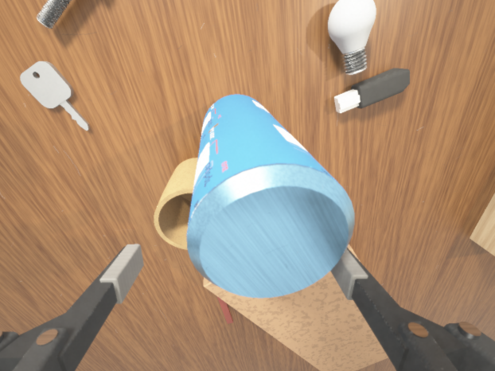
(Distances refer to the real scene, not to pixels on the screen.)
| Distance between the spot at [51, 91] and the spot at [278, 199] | 0.181 m |
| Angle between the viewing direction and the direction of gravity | 30° |
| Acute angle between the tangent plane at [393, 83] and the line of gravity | 90° |
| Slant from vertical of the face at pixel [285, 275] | 90° |
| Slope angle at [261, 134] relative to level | 90° |
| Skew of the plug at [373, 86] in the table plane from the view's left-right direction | 20° |
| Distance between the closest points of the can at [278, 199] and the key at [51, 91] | 0.084 m |
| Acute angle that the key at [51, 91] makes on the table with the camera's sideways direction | 63° |
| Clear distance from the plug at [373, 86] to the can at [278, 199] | 0.052 m |
